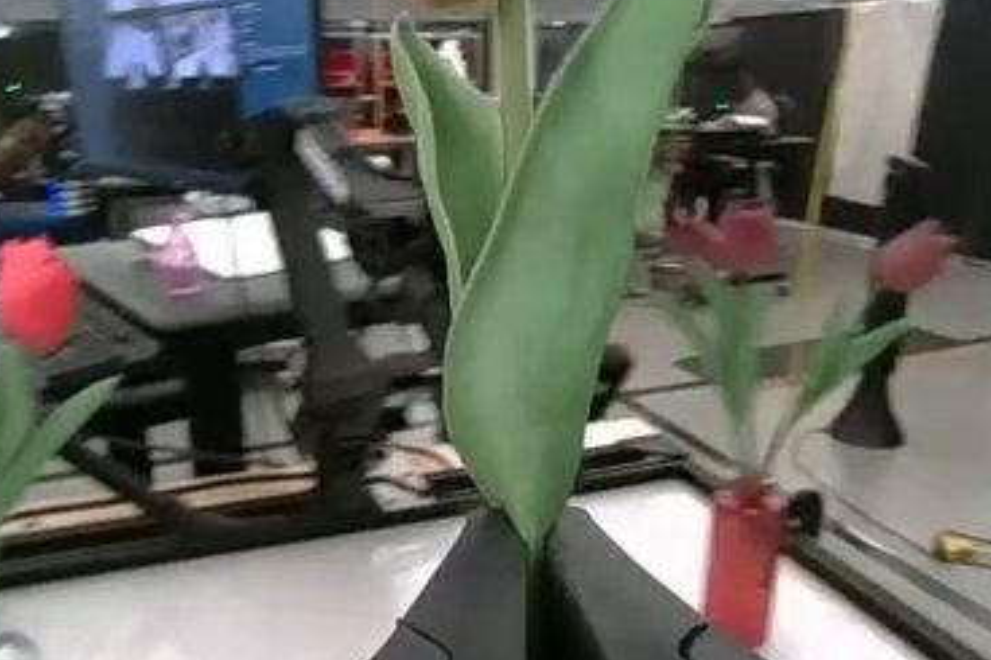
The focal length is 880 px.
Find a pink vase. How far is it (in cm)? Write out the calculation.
Position in the image: (747, 521)
Edge pixels: (710, 560), (777, 566)
Size in pixels = sqrt((777 - 710)**2 + (566 - 560)**2) = 67 px
Physical size ~ 4.9 cm
Depth = focal length * physical size / size in pixels = 880 * 4.9 / 67 = 64.4 cm
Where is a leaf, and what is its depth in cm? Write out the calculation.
Position in the image: (545, 292)
Edge pixels: (501, 204), (631, 239)
Size in pixels = sqrt((631 - 501)**2 + (239 - 204)**2) = 135 px
Physical size ~ 1.6 cm
Depth = focal length * physical size / size in pixels = 880 * 1.6 / 135 = 10.4 cm
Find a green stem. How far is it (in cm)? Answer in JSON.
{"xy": [515, 20], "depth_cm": 12.0}
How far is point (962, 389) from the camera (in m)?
3.85
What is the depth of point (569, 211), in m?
0.10
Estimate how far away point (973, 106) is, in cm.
535.6
